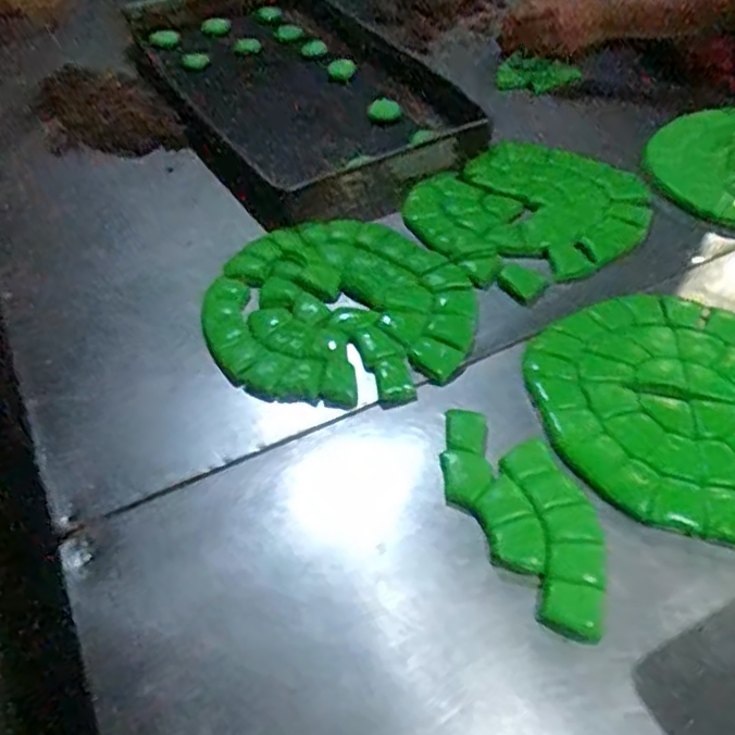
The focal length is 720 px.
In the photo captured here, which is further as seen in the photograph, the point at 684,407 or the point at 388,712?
the point at 684,407

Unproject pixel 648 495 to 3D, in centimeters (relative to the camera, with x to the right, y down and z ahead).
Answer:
(26.6, 12.1, 68.0)

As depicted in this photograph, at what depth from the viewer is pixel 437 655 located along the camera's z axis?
1.953 ft

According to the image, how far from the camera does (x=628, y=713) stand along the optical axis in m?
0.552

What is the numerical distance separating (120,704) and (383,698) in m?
0.217

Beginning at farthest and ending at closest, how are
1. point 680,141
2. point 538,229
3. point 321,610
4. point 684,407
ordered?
1. point 680,141
2. point 538,229
3. point 684,407
4. point 321,610

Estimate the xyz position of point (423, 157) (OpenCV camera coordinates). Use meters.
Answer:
(0.083, -0.311, 1.066)

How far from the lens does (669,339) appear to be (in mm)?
813

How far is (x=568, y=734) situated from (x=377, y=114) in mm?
956

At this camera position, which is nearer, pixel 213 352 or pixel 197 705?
pixel 197 705

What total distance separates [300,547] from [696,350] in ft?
1.601

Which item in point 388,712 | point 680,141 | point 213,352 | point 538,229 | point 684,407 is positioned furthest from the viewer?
point 680,141

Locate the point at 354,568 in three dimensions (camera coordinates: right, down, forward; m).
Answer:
(-0.011, 0.181, 0.649)

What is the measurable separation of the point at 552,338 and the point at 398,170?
0.392 m

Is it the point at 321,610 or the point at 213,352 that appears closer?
the point at 321,610

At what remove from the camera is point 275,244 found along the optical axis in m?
0.942

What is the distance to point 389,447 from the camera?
74.5 centimetres

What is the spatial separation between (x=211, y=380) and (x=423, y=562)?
1.077 feet

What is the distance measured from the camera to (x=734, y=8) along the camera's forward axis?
1.264m

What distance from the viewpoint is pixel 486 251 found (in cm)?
94.1

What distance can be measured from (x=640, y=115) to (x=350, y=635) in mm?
1160

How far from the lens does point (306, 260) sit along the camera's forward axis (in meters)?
0.915

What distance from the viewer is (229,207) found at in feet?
3.505
